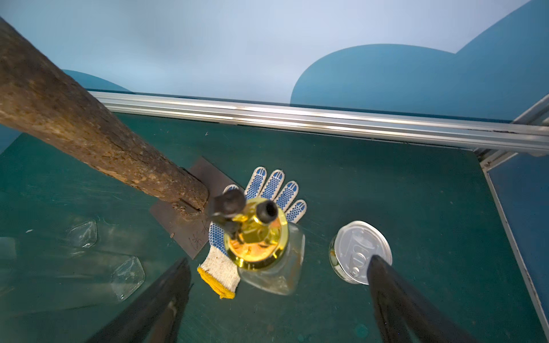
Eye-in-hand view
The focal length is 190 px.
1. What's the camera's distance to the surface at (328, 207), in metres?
roughly 0.369 metres
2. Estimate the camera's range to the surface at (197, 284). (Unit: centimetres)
roughly 32.4 centimetres
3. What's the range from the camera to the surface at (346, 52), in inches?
roughly 11.8 inches
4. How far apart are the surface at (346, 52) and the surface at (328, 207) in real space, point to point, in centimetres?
roughly 25.1 centimetres
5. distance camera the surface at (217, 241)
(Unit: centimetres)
roughly 34.5 centimetres
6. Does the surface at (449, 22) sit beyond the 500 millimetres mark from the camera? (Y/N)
N
